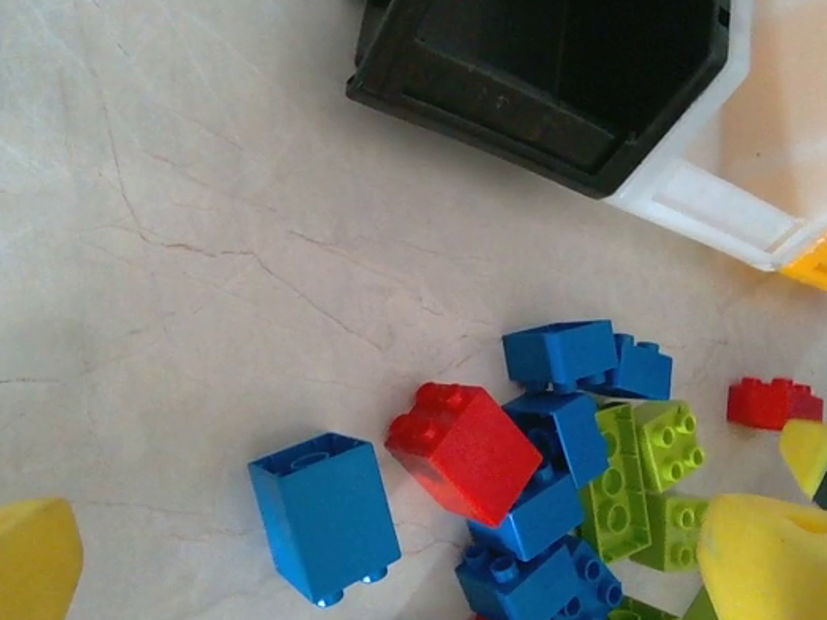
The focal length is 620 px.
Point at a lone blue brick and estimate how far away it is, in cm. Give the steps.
Pixel: (326, 516)
Opposite edges: (305, 442), (348, 586)
Apparent size = sqrt((348 - 305)^2 + (586 - 442)^2) = 150 px
Actual size: about 4.8 cm
Depth = focal length * actual size / apparent size = 620 * 4.8 / 150 = 19.8 cm
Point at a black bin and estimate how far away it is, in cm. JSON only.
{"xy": [552, 56], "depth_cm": 28.3}
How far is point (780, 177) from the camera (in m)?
0.308
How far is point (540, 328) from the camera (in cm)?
26.0
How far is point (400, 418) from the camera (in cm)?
22.6
